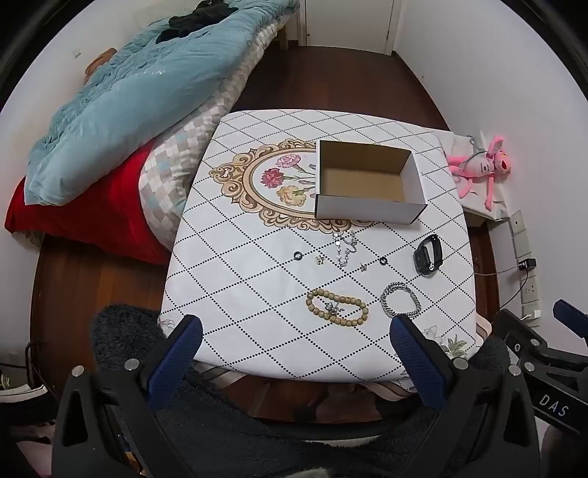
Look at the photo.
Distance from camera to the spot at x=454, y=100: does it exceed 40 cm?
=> yes
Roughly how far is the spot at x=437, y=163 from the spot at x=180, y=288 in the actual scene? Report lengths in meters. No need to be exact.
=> 0.60
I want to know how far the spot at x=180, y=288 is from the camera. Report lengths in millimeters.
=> 346
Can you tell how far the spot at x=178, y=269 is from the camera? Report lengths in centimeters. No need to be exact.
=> 36
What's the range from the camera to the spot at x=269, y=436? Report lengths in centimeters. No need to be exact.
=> 25
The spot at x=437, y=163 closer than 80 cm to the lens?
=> yes
